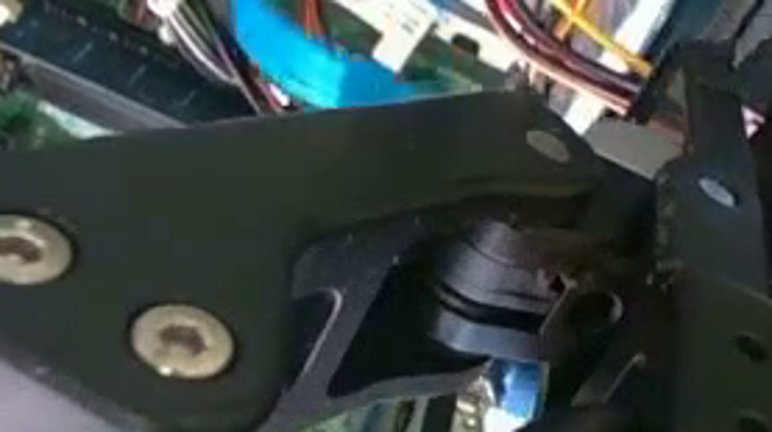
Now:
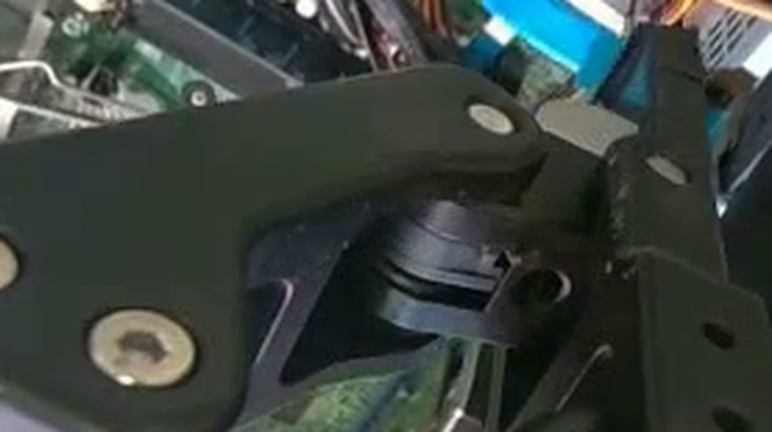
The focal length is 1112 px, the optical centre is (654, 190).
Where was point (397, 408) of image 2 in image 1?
out of view
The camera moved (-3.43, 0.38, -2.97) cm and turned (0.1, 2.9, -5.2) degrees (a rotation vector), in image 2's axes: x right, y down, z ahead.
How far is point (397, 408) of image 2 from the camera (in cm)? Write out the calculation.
Match in image 1: out of view, so can't triangulate
Depth by eye ≈ 40.9 cm
